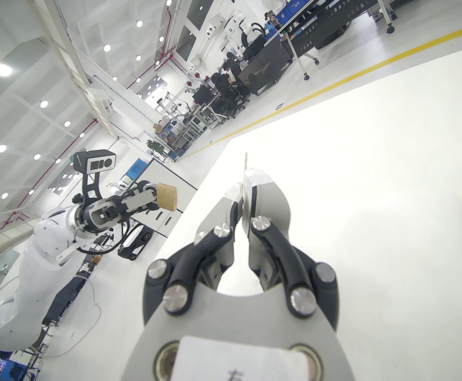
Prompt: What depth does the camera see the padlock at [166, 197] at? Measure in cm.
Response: 28.7 centimeters

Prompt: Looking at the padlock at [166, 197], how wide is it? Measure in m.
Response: 0.036 meters

